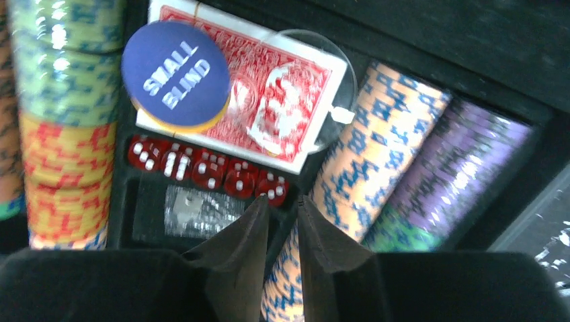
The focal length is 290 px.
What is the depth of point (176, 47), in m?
0.125
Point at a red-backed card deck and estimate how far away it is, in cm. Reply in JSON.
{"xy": [282, 100], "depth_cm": 14.0}
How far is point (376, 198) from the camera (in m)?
0.147
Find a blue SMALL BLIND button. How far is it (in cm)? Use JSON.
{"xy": [176, 74], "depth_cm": 13.0}
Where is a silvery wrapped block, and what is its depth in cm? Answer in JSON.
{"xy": [195, 211], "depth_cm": 19.7}
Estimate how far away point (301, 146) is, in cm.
15.2
